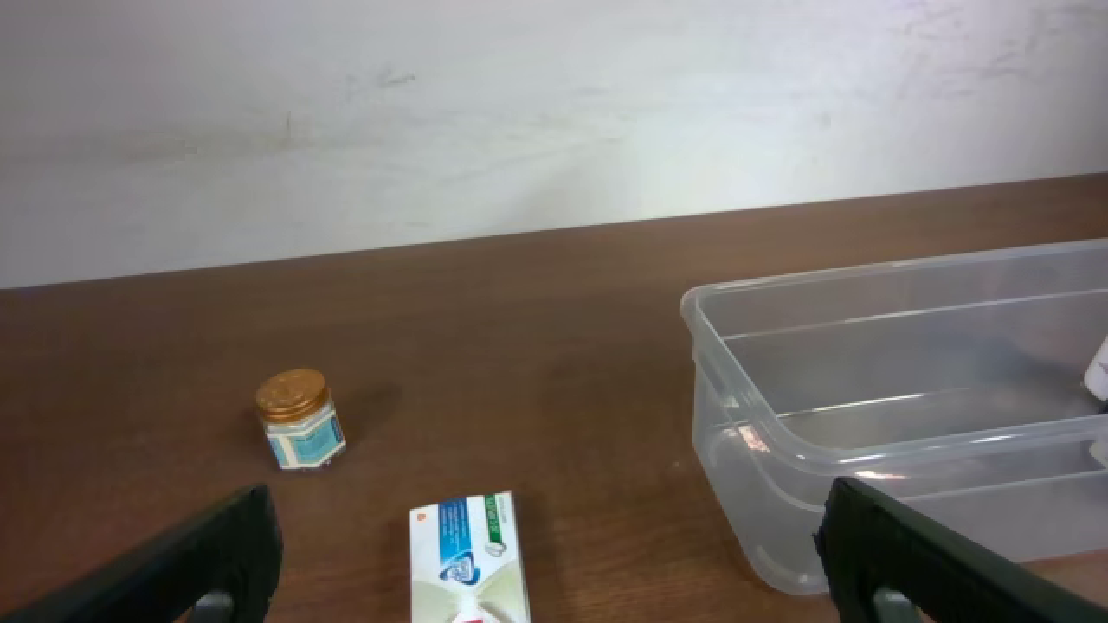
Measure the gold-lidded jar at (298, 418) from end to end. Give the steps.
True size ≈ 5.7 cm
Endpoints: (285, 373), (314, 467)
Size in pixels = √((314 - 285)² + (467 - 373)²) = 98 px
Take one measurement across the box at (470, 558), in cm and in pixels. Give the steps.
True size ≈ 4.8 cm
Endpoints: (410, 561), (519, 557)
Size in pixels = √((519 - 410)² + (561 - 557)²) = 109 px
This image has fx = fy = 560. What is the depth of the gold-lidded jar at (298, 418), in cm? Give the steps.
Depth = focal length × true size / size in pixels = 560 × 5.7 / 98 = 32.6 cm
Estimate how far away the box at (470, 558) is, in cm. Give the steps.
Depth = focal length × true size / size in pixels = 560 × 4.8 / 109 = 24.7 cm
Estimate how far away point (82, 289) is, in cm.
55.0
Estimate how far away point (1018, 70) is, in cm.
61.7
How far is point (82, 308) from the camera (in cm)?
51.8
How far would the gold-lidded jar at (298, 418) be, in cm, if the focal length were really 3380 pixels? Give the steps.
Depth = focal length × true size / size in pixels = 3380 × 5.7 / 98 = 196.6 cm
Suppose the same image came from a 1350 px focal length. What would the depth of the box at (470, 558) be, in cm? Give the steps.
Depth = focal length × true size / size in pixels = 1350 × 4.8 / 109 = 59.4 cm
